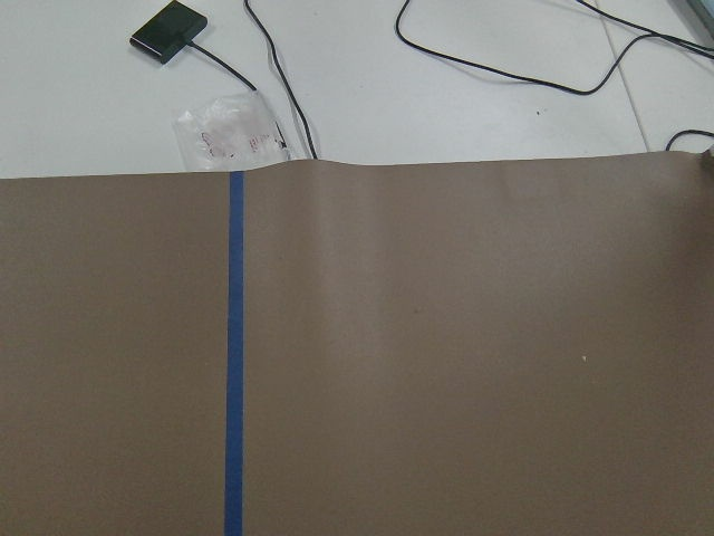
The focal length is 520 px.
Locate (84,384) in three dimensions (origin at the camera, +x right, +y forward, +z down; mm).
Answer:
(-167, 316, 70)

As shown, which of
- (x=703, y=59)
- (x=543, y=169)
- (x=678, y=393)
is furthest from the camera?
(x=703, y=59)

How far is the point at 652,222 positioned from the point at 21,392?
442 millimetres

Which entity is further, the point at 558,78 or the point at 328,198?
the point at 558,78

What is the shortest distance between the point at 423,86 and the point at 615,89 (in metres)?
0.214

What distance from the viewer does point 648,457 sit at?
1.054 feet

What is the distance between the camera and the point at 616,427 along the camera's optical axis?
327 millimetres

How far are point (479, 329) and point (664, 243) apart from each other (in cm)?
15.8

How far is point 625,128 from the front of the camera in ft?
1.801

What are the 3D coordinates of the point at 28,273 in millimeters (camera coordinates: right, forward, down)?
(-217, 341, 2)

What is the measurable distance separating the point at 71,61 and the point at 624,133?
579 mm

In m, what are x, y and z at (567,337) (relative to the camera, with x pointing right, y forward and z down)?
(0.141, 0.347, 0.045)

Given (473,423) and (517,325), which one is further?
(517,325)

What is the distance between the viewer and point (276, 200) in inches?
14.58

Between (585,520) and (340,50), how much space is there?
0.487 m

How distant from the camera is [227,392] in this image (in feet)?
1.047

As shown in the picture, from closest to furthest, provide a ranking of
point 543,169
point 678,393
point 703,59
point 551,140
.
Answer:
point 678,393, point 543,169, point 551,140, point 703,59

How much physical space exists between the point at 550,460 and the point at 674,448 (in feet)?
0.268

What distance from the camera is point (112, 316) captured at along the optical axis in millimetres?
333

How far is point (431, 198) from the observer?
380mm

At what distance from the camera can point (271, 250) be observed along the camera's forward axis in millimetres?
356

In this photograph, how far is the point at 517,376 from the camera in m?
0.335

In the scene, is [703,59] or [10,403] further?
[703,59]
